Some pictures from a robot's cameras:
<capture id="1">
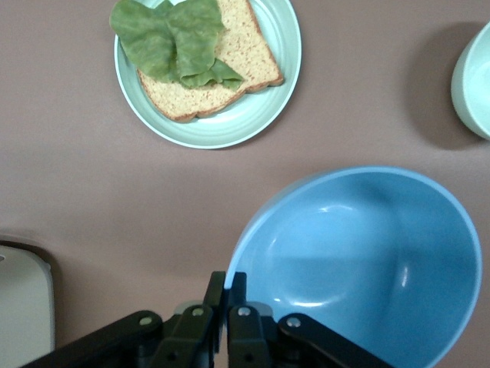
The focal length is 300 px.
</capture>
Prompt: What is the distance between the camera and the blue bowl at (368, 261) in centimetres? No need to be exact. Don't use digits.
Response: Nineteen centimetres

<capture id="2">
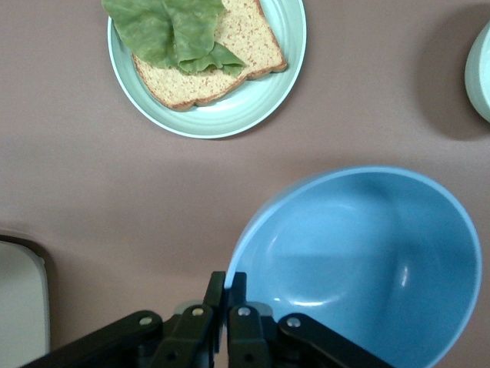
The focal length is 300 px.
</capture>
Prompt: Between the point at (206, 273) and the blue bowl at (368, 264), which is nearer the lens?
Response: The blue bowl at (368, 264)

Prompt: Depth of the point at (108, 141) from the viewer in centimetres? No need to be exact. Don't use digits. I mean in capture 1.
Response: Thirty-six centimetres

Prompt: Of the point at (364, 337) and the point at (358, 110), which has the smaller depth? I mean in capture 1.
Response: The point at (364, 337)

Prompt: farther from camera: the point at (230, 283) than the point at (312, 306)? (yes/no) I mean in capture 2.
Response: No

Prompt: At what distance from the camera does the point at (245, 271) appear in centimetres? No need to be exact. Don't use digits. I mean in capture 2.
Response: Eighteen centimetres

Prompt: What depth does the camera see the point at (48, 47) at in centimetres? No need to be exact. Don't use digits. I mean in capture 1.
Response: Thirty-five centimetres

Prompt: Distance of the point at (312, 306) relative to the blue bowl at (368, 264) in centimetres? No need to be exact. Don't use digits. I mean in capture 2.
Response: Five centimetres

